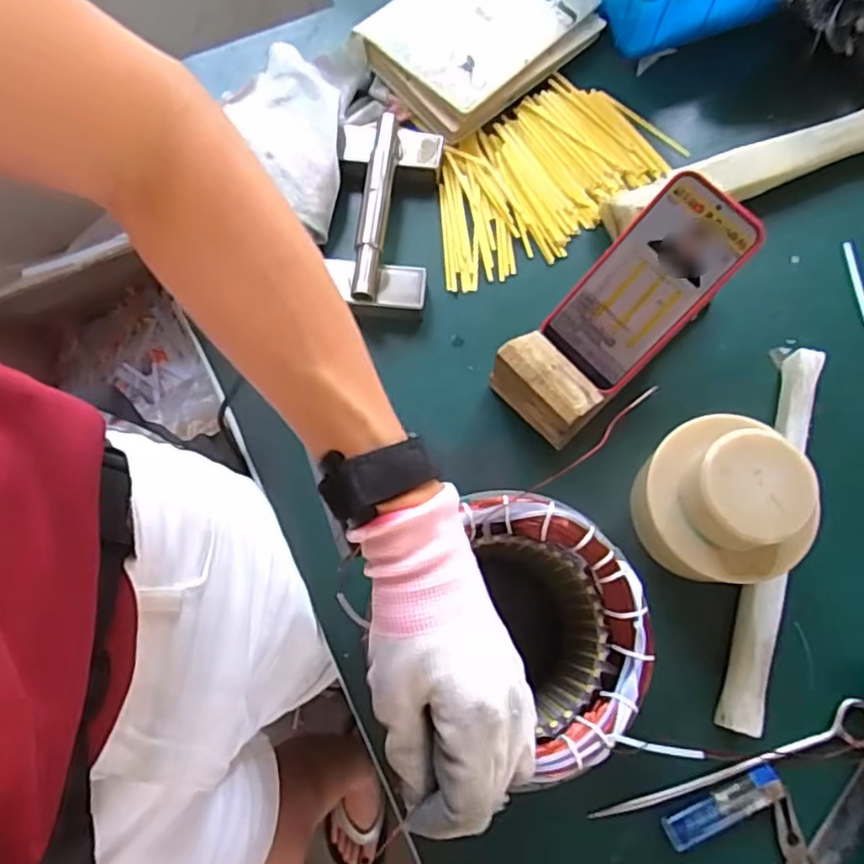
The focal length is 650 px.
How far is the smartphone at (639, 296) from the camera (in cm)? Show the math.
Opposite edges: (730, 198), (575, 368)
Physical size across the line of sight ≈ 17.6 cm
Size in the image = √((730 - 575)² + (368 - 198)²) = 230 px
Distance = focal length · physical size / size in the image = 650 · 17.6 / 230 = 49.7 cm
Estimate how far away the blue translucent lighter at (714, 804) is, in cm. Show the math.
Opposite edges: (667, 838), (779, 779)
Physical size across the line of sight ≈ 8.8 cm
Size in the image = √((779 - 667)² + (838 - 779)²) = 127 px
Distance = focal length · physical size / size in the image = 650 · 8.8 / 127 = 45.0 cm
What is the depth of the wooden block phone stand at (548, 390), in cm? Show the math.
Opposite edges: (500, 346), (583, 426)
Physical size across the line of sight ≈ 9.1 cm
Size in the image = √((583 - 500)² + (426 - 346)²) = 115 px
Distance = focal length · physical size / size in the image = 650 · 9.1 / 115 = 51.4 cm
